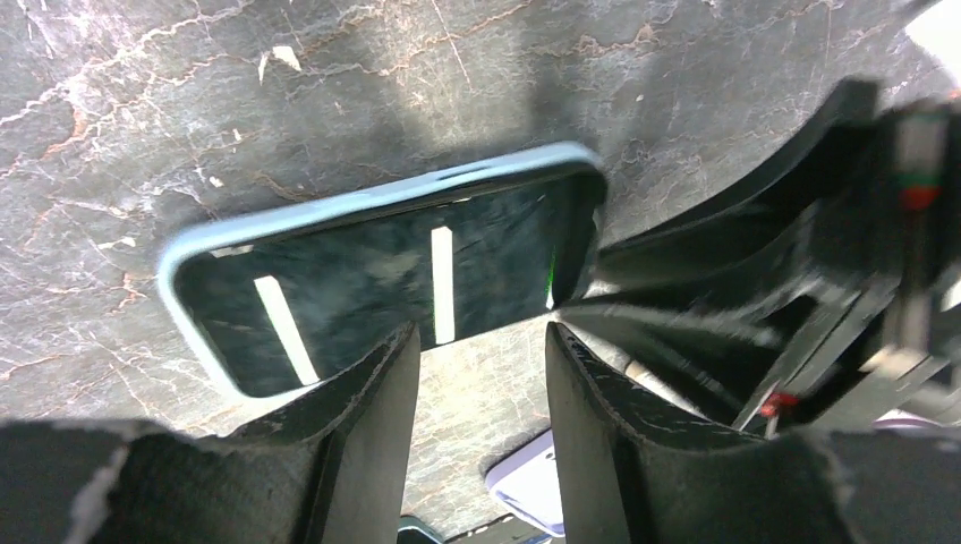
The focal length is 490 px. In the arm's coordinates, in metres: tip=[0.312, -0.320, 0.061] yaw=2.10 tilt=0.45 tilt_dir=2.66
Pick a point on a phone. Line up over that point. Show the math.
Phone: at (451, 249)
Going straight down, the gripper lands at: (434, 253)
Offset right in the image ≈ 0.007 m
Offset up in the image ≈ 0.000 m
Image right, in the arm's axes = (cos(yaw), sin(yaw)) = (cos(2.10), sin(2.10)) = (-0.505, 0.863)
Image up, in the arm's axes = (-sin(yaw), cos(yaw)) = (-0.863, -0.505)
Move = offset right × image right + offset up × image up = 0.007 × (-0.505, 0.863) + 0.000 × (-0.863, -0.505) = (-0.004, 0.006) m
Target = tip + move = (0.312, -0.320) + (-0.004, 0.006) = (0.308, -0.314) m
Distance to move = √((-0.004)² + 0.006²) = 0.007 m
Lined up already (within 0.02 m)? 0.007 < 0.02, so yes
